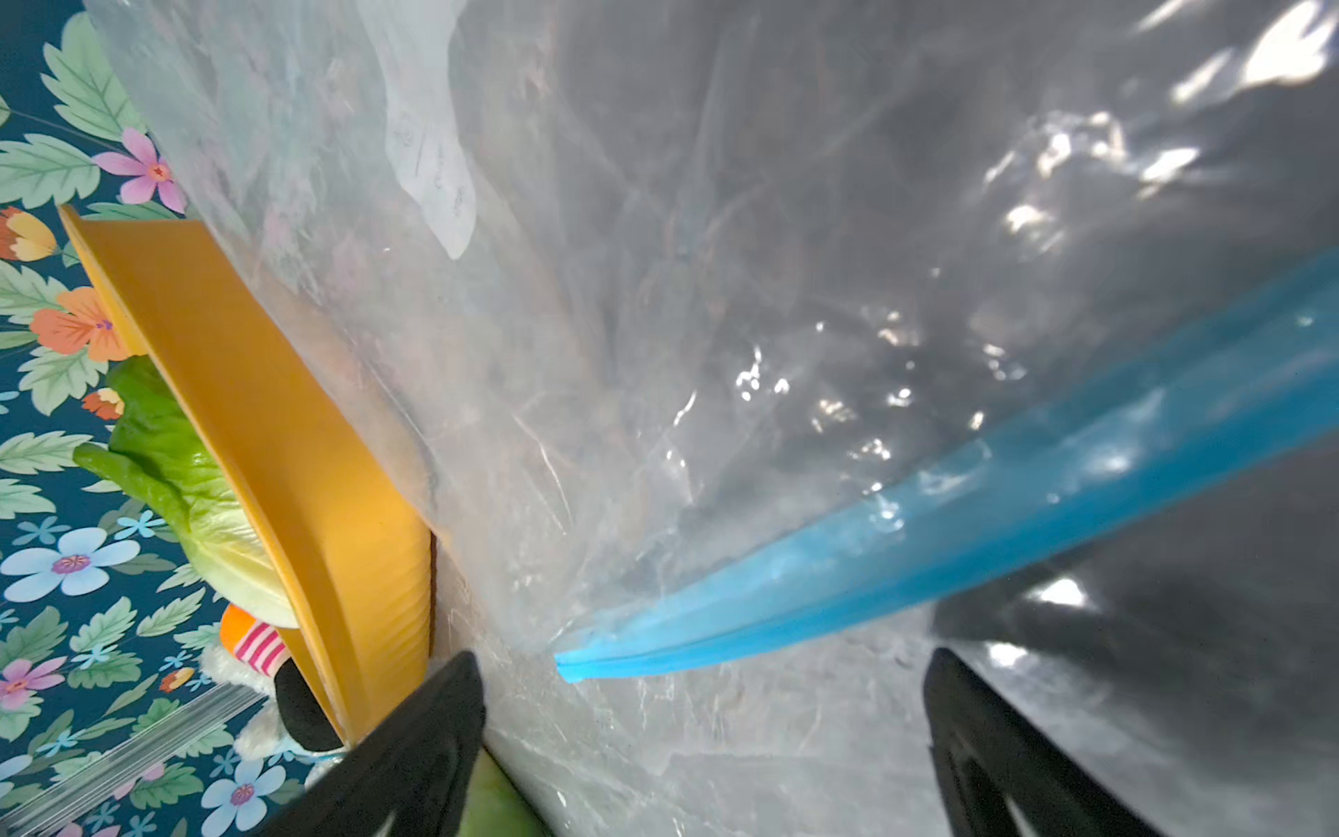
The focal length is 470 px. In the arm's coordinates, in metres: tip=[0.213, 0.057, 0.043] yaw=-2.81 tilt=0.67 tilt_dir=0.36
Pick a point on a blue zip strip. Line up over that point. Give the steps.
Blue zip strip: pixel (802, 585)
Where the gripper would land: (778, 569)
Gap right in the image ~ 0.006 m
Gap up in the image ~ 0.000 m
Image right, in the arm's axes = (cos(yaw), sin(yaw)) = (cos(-2.81), sin(-2.81)) = (-0.946, -0.326)
Image up, in the arm's axes = (-sin(yaw), cos(yaw)) = (0.326, -0.946)
Move = gap right * image right + gap up * image up = 0.006 * (-0.946, -0.326) + 0.000 * (0.326, -0.946) = (-0.006, -0.002) m
New position = tip + move = (0.213, 0.057) + (-0.006, -0.002) = (0.207, 0.055) m
Distance to move = sqrt((-0.006)**2 + (-0.002)**2) = 0.006 m
Lined up before the move (within 0.02 m)? 0.006 < 0.02, so yes
